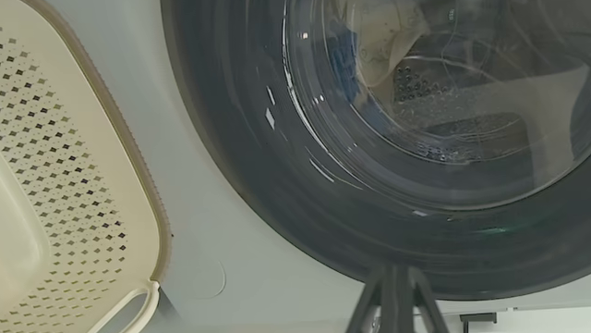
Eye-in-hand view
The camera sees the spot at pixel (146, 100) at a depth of 45.8 centimeters.
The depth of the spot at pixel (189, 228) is 51.3 centimeters.
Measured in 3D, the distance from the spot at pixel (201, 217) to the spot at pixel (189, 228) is 2.4 centimeters.
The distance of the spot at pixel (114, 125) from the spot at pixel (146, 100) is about 4.0 centimeters.
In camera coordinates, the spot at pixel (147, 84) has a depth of 45.1 centimeters.
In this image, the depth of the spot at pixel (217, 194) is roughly 48.0 centimeters.
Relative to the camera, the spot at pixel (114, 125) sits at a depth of 43.5 centimeters.
